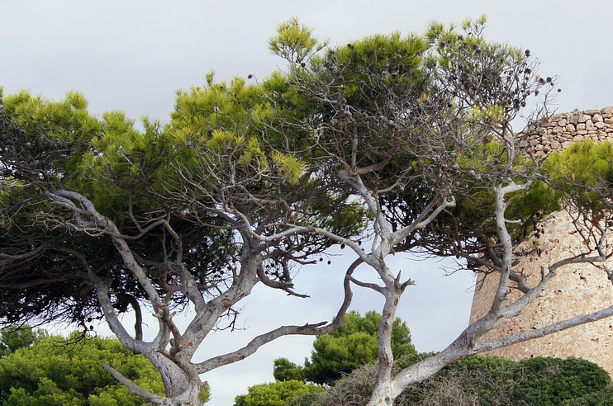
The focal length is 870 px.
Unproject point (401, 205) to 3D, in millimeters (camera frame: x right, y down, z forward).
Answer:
(1345, 29, 12320)

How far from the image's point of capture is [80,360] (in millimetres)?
25130

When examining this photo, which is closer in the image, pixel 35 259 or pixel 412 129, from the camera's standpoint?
pixel 412 129

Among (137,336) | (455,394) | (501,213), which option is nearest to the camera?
(501,213)

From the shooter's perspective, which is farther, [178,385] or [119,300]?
[119,300]

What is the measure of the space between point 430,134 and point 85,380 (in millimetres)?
17934

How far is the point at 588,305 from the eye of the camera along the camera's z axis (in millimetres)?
17167

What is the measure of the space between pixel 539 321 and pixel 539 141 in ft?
12.8

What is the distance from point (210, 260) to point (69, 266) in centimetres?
216

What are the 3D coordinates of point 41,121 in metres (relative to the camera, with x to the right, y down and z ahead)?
(-3.21, -0.98, 10.91)

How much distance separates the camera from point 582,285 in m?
17.4

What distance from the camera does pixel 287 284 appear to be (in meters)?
12.2

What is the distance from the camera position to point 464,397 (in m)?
14.8

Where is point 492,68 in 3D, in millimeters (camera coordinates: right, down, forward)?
(2310, -1662, 10777)

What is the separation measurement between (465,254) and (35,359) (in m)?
17.9

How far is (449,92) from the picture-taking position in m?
11.0

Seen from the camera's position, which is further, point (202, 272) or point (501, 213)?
point (202, 272)

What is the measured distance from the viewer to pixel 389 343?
9550 millimetres

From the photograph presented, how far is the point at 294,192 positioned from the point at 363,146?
3.62 feet

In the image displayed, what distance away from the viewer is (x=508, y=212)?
1240 cm

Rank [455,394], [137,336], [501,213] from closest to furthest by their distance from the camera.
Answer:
1. [501,213]
2. [137,336]
3. [455,394]

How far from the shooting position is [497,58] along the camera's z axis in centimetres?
1077

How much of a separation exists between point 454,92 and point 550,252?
26.5ft
